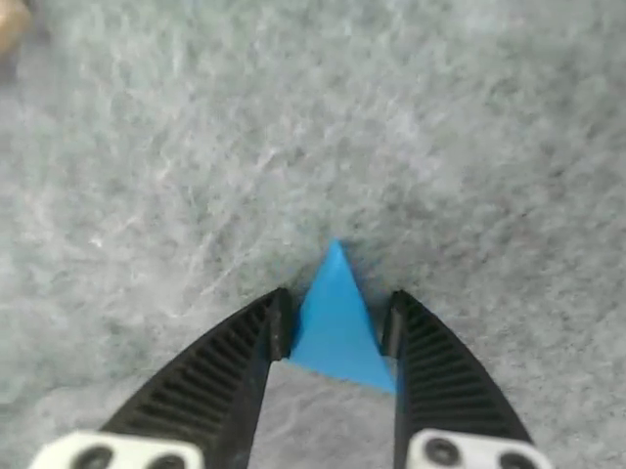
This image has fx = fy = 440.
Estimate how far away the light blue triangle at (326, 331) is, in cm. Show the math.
Actual size ≈ 2.2 cm
Edge pixels: (292, 345), (369, 315)
Size in pixels = √((369 − 292)² + (345 − 315)²) = 83 px
Depth = focal length × actual size / size in pixels = 440 × 2.2 / 83 = 11.7 cm
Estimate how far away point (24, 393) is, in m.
0.132
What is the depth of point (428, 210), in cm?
11.7
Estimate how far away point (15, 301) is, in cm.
12.0
